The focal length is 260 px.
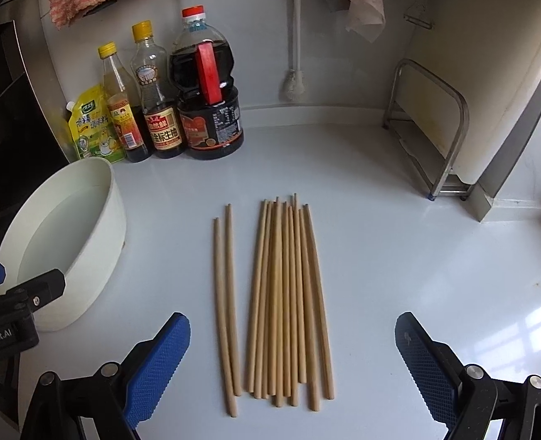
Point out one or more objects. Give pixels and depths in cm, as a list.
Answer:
- metal rack (433, 134): 31.8 cm
- yellow seasoning pouch (92, 129): 42.5 cm

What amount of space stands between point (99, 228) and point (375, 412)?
1.136 ft

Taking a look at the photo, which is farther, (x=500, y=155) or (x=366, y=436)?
(x=500, y=155)

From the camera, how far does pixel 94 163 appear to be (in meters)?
0.35

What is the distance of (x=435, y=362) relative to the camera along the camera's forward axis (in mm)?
63

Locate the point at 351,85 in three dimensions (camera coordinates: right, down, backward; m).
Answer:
(0.148, -0.264, -0.425)

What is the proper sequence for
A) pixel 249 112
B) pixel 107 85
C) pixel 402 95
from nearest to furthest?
pixel 107 85 → pixel 402 95 → pixel 249 112

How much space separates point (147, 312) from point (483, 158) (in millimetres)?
446

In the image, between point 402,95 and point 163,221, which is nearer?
point 163,221

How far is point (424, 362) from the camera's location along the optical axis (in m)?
0.07

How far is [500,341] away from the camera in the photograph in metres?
0.19

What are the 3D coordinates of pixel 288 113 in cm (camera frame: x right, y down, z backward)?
(3.1, -20.9, -46.7)

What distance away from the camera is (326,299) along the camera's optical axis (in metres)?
0.26

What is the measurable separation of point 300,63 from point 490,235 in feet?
1.41

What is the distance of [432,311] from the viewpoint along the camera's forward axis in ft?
0.76

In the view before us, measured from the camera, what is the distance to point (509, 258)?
259 millimetres

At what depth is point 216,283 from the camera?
274 millimetres

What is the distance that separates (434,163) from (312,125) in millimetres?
243
